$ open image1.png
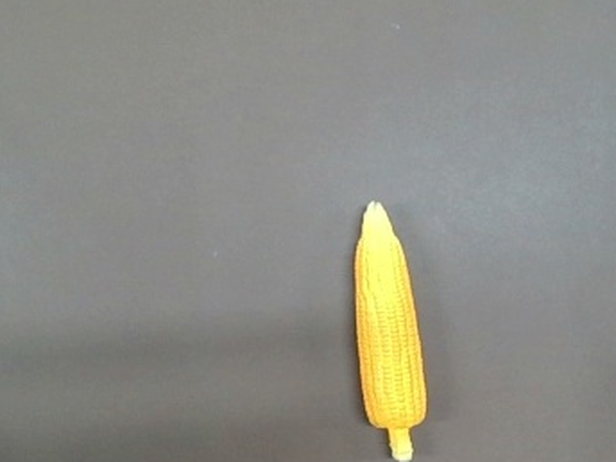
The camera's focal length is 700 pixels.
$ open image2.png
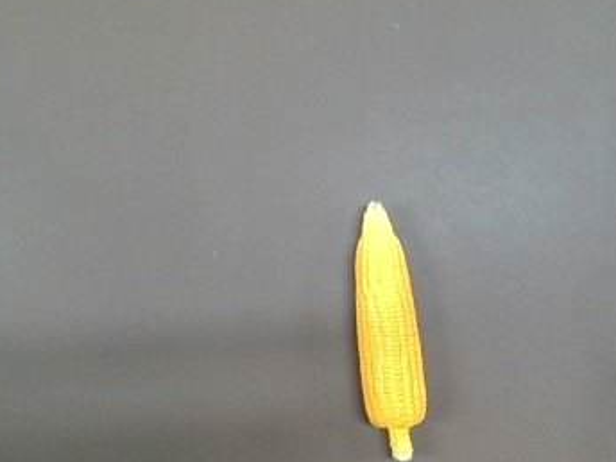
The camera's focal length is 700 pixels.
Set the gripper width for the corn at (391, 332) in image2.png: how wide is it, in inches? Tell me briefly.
2.0 inches
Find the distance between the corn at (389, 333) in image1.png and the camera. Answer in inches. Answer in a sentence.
That's 21.2 inches.
